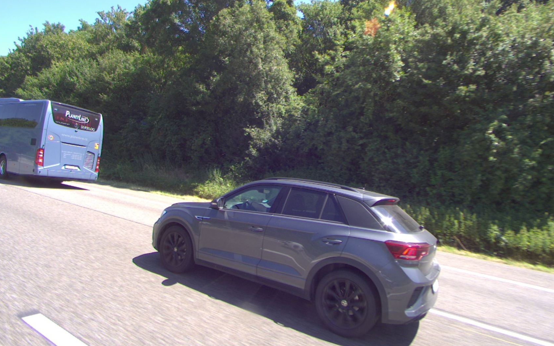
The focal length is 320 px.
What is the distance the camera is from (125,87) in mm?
26766

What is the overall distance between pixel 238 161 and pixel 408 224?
19.4 meters

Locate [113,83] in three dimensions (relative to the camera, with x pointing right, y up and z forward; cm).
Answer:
(-1337, 704, 2673)

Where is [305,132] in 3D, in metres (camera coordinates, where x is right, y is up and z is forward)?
(1.59, 2.16, 18.17)

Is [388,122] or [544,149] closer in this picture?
[544,149]

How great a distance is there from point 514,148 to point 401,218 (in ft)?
41.4

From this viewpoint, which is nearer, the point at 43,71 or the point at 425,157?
the point at 425,157

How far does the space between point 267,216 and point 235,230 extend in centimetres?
47

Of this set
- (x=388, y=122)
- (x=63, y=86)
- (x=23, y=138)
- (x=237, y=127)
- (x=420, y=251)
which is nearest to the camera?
(x=420, y=251)

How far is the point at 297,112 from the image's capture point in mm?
19184

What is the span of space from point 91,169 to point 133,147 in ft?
42.1

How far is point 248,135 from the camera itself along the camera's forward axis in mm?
21748

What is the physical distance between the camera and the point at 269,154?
20.1 m

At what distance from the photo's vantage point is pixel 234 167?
21.1 meters

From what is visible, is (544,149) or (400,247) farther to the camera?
(544,149)

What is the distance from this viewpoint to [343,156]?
1776 cm

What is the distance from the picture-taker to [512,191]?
12592 mm

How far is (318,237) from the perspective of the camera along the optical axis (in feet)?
11.6

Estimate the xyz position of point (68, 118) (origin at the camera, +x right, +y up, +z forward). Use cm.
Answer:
(-798, 201, 1251)

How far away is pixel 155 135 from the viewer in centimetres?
2472

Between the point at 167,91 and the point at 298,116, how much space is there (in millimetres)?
11298

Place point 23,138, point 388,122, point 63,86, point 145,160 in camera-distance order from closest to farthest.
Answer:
point 23,138 → point 388,122 → point 145,160 → point 63,86

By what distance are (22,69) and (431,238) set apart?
47529 mm
